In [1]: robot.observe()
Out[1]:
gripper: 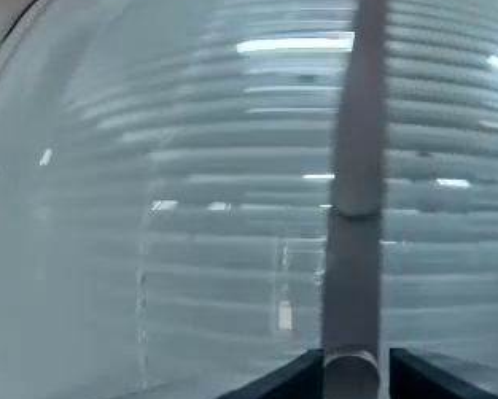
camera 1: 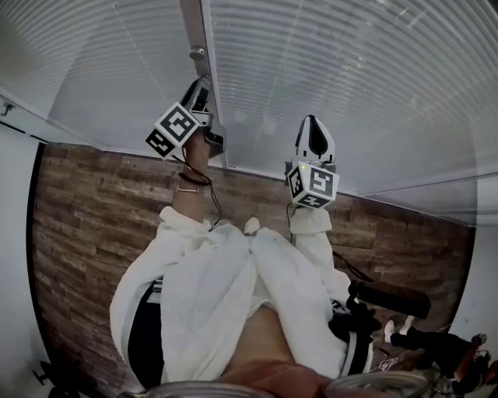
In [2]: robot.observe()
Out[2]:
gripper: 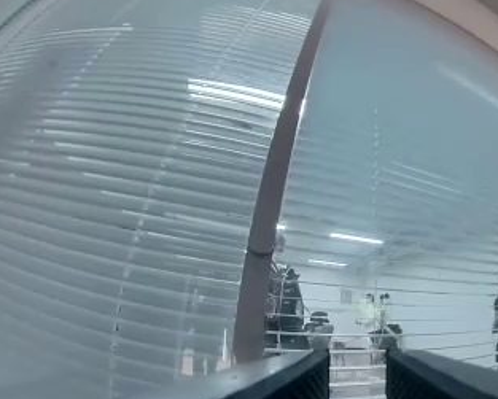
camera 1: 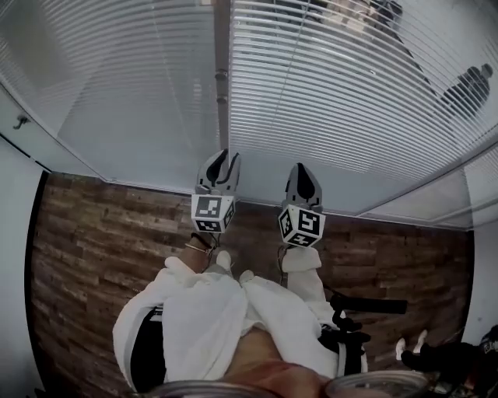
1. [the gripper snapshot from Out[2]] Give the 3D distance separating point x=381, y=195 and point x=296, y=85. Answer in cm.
24.7 cm.
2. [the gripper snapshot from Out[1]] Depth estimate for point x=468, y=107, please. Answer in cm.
12.7 cm.
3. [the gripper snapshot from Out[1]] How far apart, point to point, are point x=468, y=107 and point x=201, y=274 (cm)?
23.8 cm.
